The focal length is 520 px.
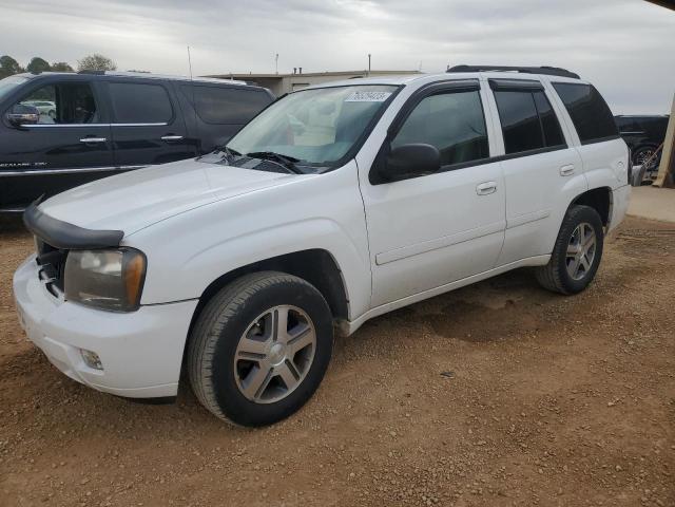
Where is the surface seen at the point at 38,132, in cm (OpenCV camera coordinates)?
(-337, -136, 589)

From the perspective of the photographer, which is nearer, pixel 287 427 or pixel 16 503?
pixel 16 503

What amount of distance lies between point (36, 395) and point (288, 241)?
1714 mm

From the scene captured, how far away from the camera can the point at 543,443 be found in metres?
2.57

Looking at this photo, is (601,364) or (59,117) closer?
(601,364)

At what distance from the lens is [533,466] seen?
2.41m

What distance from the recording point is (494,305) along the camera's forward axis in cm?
430

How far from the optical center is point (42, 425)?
2.70 metres

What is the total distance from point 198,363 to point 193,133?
5025 millimetres

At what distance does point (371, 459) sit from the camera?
247 centimetres

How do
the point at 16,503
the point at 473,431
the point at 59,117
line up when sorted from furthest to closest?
the point at 59,117 → the point at 473,431 → the point at 16,503

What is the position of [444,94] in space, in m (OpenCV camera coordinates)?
(0.70, -1.03, 3.40)

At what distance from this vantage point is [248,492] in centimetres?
228

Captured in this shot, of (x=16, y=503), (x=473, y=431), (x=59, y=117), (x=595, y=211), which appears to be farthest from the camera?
(x=59, y=117)

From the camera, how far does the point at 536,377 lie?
10.5ft

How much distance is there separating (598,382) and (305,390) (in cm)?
176

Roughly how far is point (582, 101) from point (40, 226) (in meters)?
4.12

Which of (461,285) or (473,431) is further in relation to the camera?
(461,285)

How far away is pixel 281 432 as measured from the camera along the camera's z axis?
267 cm

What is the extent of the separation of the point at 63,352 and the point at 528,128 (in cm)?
333

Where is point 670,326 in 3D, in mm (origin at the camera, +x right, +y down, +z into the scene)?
(2465, 543, 3877)

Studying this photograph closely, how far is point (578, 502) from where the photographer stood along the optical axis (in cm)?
220

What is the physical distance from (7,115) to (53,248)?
3989 mm
